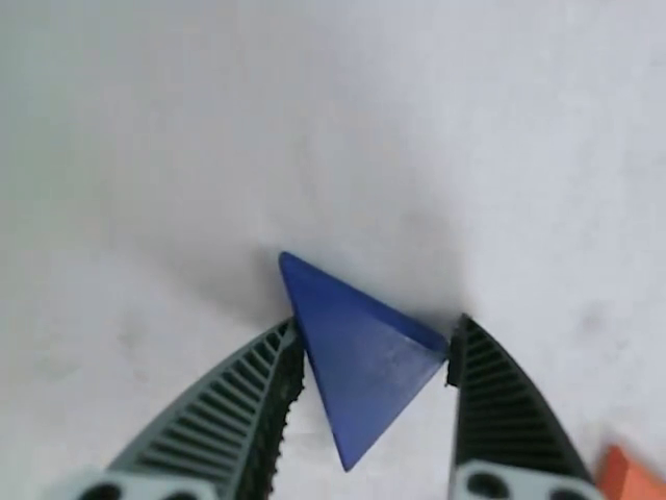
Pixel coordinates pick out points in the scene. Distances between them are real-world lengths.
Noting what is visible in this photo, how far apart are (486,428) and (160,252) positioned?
0.08 meters

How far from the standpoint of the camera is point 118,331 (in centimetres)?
12.0

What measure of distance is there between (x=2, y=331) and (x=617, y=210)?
152 millimetres

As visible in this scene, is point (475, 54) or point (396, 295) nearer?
point (475, 54)

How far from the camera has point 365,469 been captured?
0.460 feet

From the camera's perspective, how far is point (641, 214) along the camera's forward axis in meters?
0.11

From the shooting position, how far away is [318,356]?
114 millimetres

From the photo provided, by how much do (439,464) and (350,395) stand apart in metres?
0.04

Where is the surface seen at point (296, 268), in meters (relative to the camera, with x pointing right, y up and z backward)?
(-0.009, -0.004, -0.109)

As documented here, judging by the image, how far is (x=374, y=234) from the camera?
10.9 cm

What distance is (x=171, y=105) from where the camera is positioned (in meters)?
0.10

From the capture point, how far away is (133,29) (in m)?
0.09

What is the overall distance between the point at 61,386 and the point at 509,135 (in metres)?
0.13

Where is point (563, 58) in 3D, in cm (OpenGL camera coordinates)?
(4.6, 3.8, -9.4)

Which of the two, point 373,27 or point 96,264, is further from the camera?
point 96,264

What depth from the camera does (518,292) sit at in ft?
0.38

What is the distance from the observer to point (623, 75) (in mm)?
95

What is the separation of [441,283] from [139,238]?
2.84 inches

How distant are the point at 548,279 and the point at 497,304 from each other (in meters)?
0.01

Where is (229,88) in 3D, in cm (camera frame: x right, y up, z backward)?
(-2.1, 3.3, -9.5)

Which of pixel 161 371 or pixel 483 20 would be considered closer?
pixel 483 20
